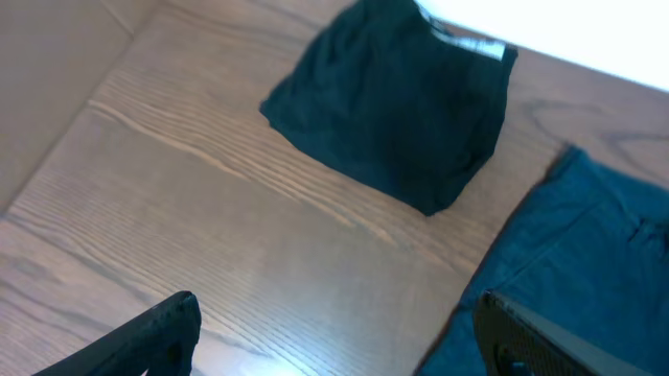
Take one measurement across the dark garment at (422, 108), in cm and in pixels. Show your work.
Physical size ≈ 28.2 cm
Edges: (306, 50), (495, 145)
Size in pixels = √((495 − 306)² + (145 − 50)²) = 212 px
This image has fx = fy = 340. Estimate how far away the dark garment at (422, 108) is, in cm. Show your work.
Distance = focal length × physical size ÷ size in pixels = 340 × 28.2 ÷ 212 = 45.2 cm
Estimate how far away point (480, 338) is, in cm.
9.1
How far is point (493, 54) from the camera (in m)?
0.430
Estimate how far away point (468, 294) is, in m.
0.405
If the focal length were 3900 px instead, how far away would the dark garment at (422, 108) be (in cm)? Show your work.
Distance = focal length × physical size ÷ size in pixels = 3900 × 28.2 ÷ 212 = 518.8 cm
